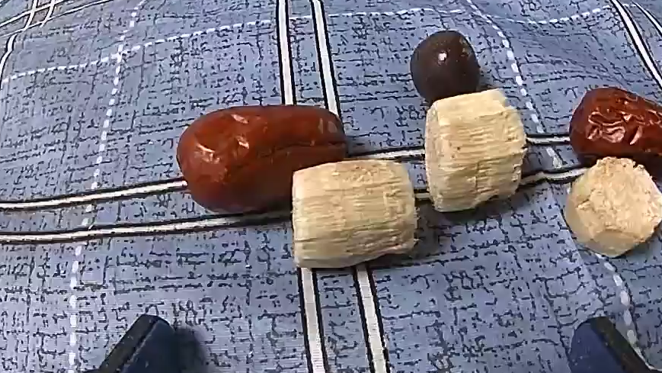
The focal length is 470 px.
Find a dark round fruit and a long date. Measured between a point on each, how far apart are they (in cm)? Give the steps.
Dark round fruit: at (445, 65), depth ≈ 14.7 cm
Long date: at (258, 154), depth ≈ 12.0 cm
Offset in the image plane ≈ 6.1 cm
Depth offset = 14.7 − 12.0 = 2.7 cm
Total distance = √(offset in the image plane² + depth offset²) = √(6.1² + 2.7²) = 6.7 cm
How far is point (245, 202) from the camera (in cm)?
12.2
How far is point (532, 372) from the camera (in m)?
0.105
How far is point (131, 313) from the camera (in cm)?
11.3
